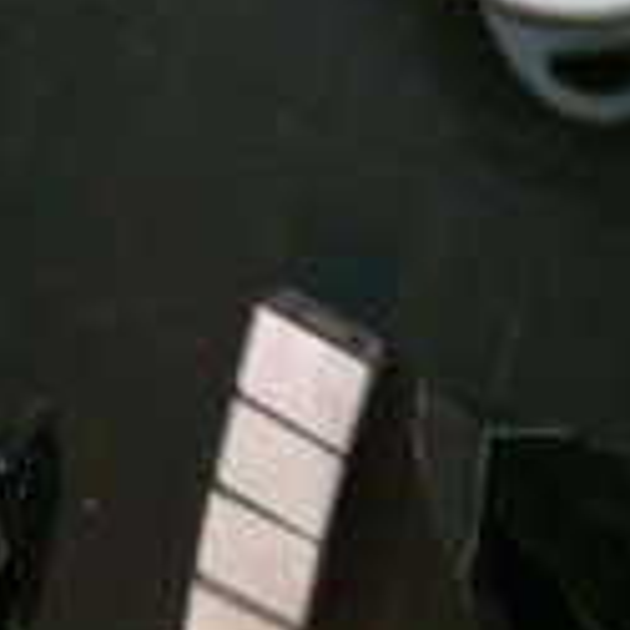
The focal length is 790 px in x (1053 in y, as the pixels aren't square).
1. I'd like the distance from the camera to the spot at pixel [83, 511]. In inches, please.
About 12 in.
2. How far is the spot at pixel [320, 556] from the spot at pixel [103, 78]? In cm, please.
About 15 cm.
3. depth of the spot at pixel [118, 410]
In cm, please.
About 29 cm.
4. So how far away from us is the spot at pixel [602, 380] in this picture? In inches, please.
About 10 in.
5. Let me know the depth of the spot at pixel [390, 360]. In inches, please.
About 10 in.
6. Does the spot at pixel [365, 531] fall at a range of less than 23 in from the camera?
Yes.
